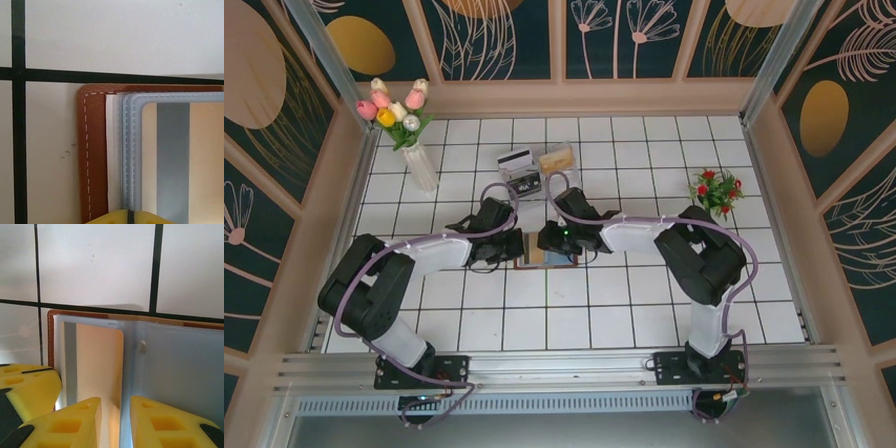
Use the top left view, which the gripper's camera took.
How far away does the spot at 204,95 sit from the point where this was shot? In inches, please. Roughly is fine.
Answer: About 4 inches
quick q: the spot at 78,178 under 7.9 inches from the cam?
Answer: Yes
At what distance from the camera does the card holder at 92,158 appear? In inches, please. Roughly is fine.
Answer: About 4 inches
does the spot at 114,48 exceed 2 inches in distance from the camera
Answer: Yes
What's the camera's distance to the spot at 211,14? In inches, please. Roughly is fine.
Answer: About 4 inches
